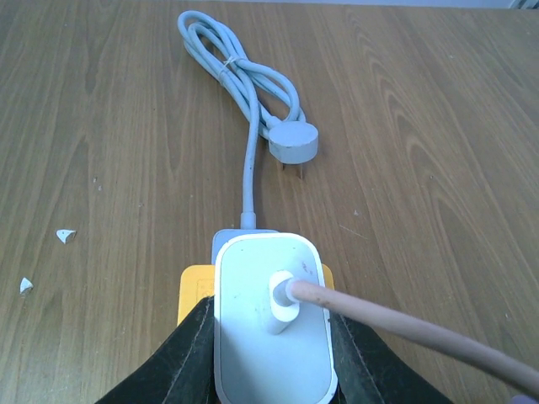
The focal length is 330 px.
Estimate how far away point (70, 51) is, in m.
0.311
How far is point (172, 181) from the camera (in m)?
0.246
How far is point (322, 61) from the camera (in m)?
0.342
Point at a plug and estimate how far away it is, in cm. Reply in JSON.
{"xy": [292, 139], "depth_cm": 23.0}
